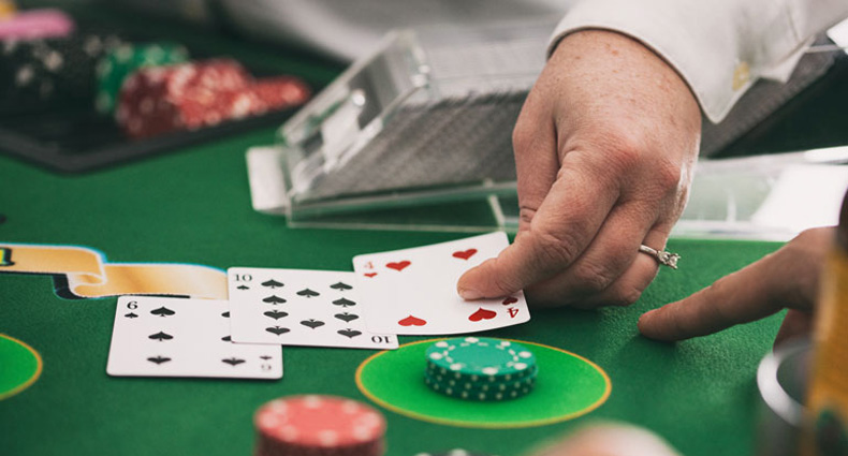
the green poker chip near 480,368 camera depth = 539 mm
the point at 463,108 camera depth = 763 mm
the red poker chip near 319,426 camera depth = 439 mm
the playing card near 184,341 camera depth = 574 mm
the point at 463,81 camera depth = 771 mm
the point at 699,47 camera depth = 703 mm
